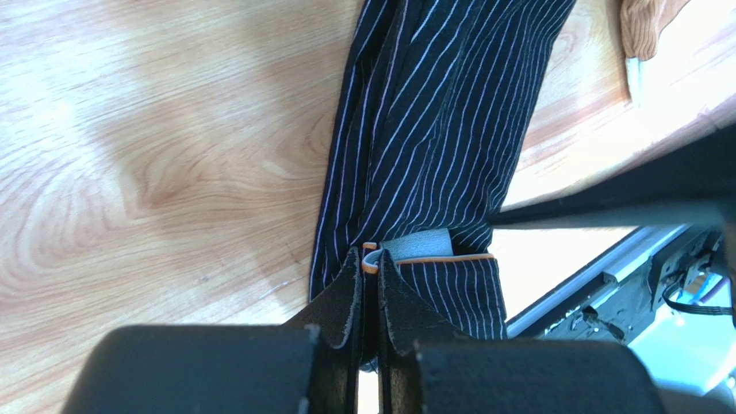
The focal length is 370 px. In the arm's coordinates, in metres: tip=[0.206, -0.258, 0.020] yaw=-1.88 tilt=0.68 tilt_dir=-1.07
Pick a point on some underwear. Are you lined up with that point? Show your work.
Underwear: at (431, 129)
Going straight down, the gripper lands at: (354, 242)
Offset right in the picture: about 0.026 m
Offset up in the picture: about 0.048 m
Picture right, in the arm's axes = (cos(yaw), sin(yaw)) = (cos(-1.88), sin(-1.88)) = (-0.304, -0.953)
Picture up, in the arm's axes = (-sin(yaw), cos(yaw)) = (0.953, -0.304)
Move = offset right * picture right + offset up * picture up = 0.026 * (-0.304, -0.953) + 0.048 * (0.953, -0.304) = (0.038, -0.039) m
Goal = tip + move = (0.206, -0.258) + (0.038, -0.039) = (0.244, -0.297) m
Distance to move = sqrt(0.038^2 + (-0.039)^2) = 0.054 m
Lined up (within 0.02 m)? 0.054 >= 0.02, so no
